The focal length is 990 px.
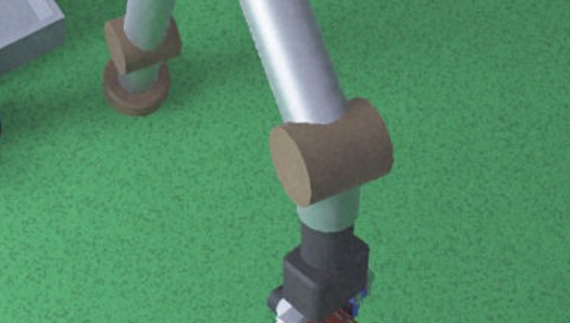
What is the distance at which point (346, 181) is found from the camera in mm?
806

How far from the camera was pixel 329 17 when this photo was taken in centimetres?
148.4

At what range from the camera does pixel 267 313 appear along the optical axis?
50.66 inches

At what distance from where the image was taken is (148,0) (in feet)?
3.62

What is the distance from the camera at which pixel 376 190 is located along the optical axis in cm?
138.8

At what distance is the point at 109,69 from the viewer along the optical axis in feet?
4.39
